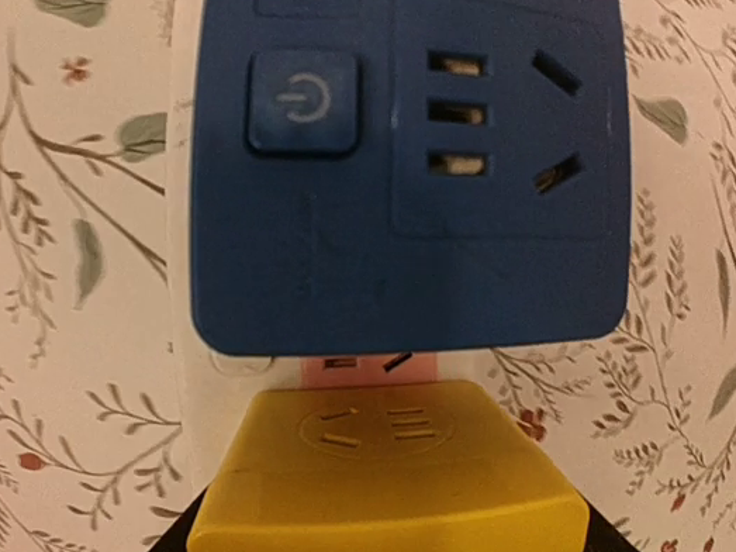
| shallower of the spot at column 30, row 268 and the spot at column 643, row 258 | the spot at column 30, row 268 |
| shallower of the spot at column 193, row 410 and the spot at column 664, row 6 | the spot at column 193, row 410 |
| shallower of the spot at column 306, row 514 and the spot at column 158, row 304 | the spot at column 306, row 514 |
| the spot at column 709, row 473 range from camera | 18cm |
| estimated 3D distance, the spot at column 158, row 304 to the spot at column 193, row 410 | 3cm |
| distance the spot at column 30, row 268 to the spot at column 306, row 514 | 12cm |
